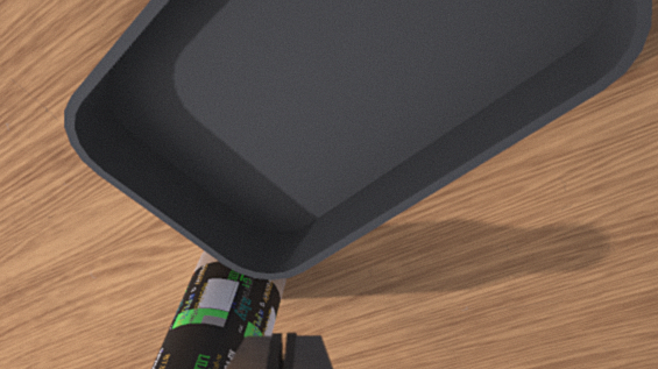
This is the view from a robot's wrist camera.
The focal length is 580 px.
**Which way and how far, horizontally and vertically, to line the fingers up with the tray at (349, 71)?**
0.7 in right / 1.3 in up

**Which way should the end effector shift to line up with the surface at (587, 256), left or right?**
right

**What vertical jog, in the end effector's frame, puts the fingertips in line with the bottle?**
3.2 in down

**How far must the end effector move forward until its tips are level with the tray?**
4.8 in

**What advance is still needed to bring the fingertips level with the bottle?**
3.5 in

